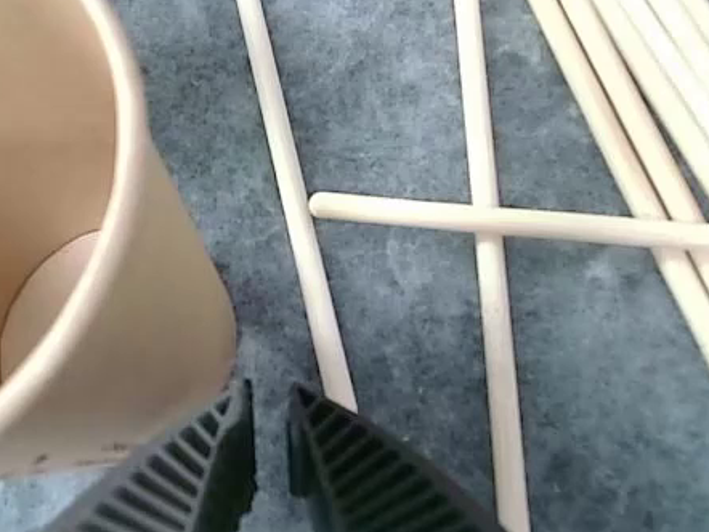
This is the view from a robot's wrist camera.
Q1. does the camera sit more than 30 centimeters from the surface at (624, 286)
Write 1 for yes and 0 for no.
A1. 0

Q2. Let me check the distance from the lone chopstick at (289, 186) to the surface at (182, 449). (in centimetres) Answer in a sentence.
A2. The distance from the lone chopstick at (289, 186) to the surface at (182, 449) is 8.0 centimeters.

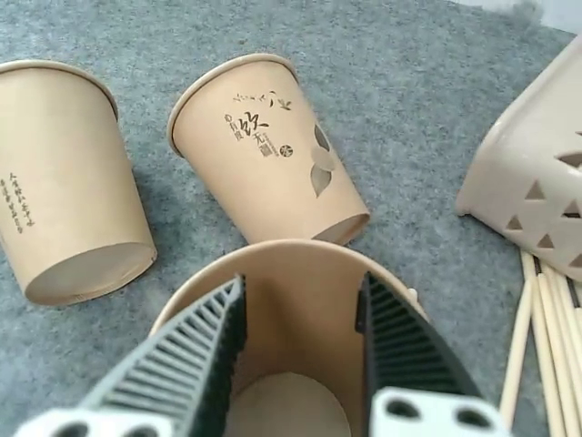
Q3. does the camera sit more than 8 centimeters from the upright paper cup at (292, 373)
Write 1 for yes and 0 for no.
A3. 1

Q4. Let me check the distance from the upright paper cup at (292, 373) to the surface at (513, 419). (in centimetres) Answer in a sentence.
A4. The distance from the upright paper cup at (292, 373) to the surface at (513, 419) is 10.3 centimeters.

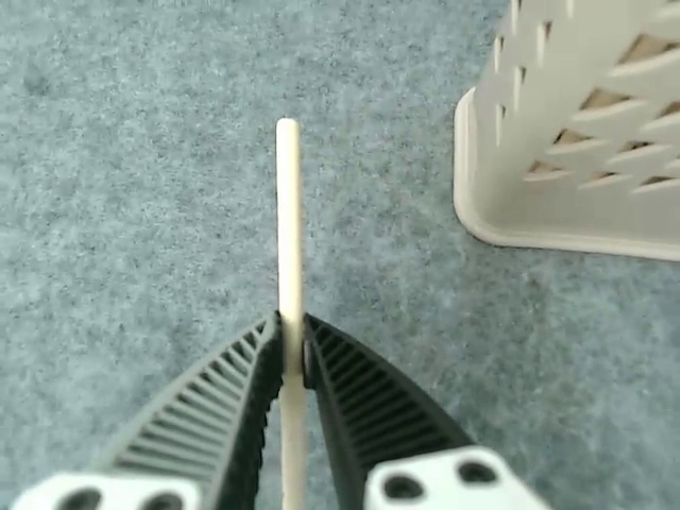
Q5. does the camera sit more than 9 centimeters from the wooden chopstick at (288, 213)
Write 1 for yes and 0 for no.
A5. 1

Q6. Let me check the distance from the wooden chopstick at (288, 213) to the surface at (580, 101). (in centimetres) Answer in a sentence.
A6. The distance from the wooden chopstick at (288, 213) to the surface at (580, 101) is 7.3 centimeters.

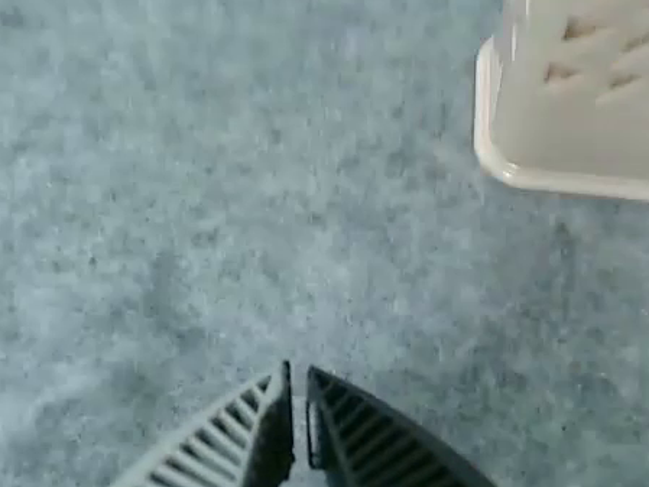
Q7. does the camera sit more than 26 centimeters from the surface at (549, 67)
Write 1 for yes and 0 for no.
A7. 0

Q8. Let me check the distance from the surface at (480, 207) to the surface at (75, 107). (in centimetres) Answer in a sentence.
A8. The distance from the surface at (480, 207) to the surface at (75, 107) is 14.7 centimeters.

